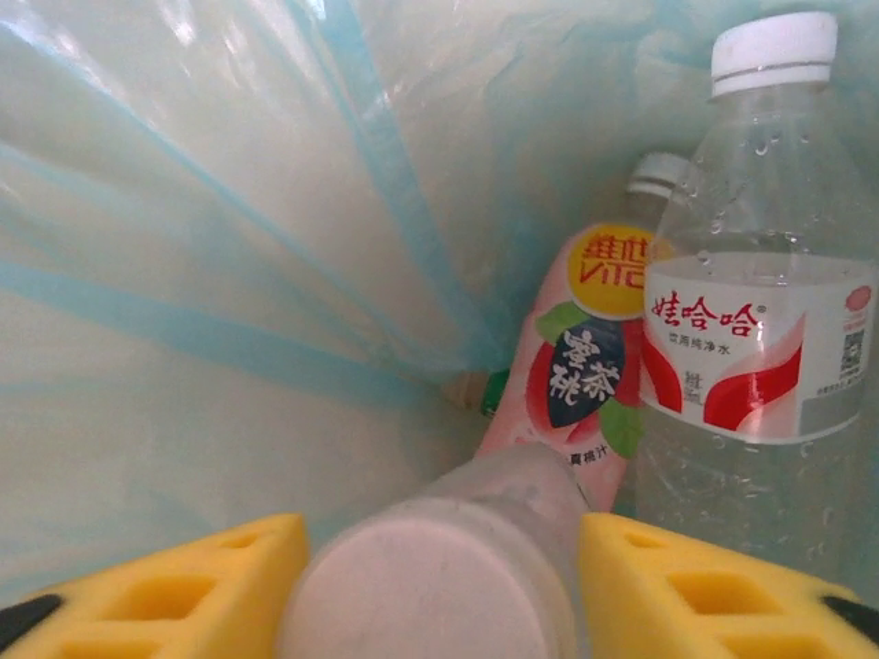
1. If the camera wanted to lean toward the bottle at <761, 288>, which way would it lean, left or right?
right
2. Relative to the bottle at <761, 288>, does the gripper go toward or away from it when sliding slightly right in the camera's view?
toward
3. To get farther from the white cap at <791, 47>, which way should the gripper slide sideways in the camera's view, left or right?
left
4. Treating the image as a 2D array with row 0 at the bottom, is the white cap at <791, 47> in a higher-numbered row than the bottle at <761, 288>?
yes
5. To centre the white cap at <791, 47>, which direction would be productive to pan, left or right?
right
